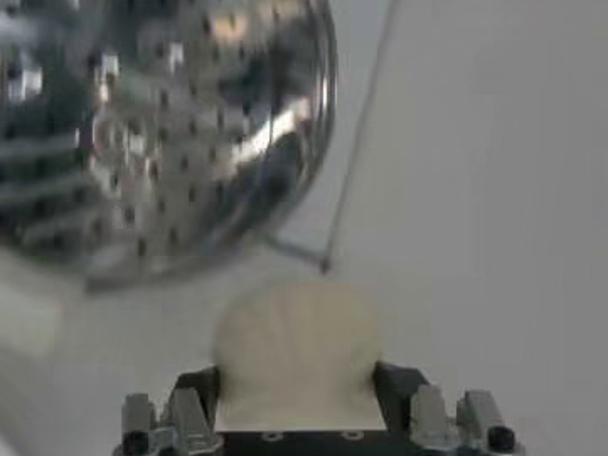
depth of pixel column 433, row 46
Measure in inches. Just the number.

26.7

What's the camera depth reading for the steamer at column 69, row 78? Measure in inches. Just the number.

13.6

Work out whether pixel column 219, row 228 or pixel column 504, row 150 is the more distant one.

pixel column 504, row 150

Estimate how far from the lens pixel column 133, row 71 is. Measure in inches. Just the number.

14.6

